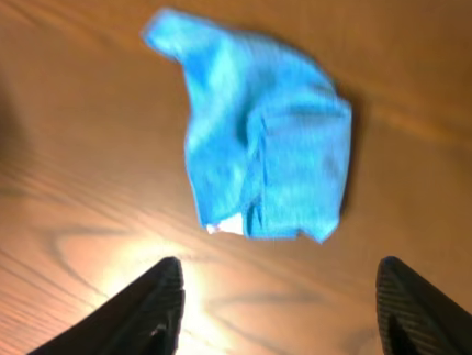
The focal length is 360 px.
Operator: Approach-axis distance from fingertips to the cloth located at [270, 123], please. Use centimetres.
Robot: About 26.2 centimetres
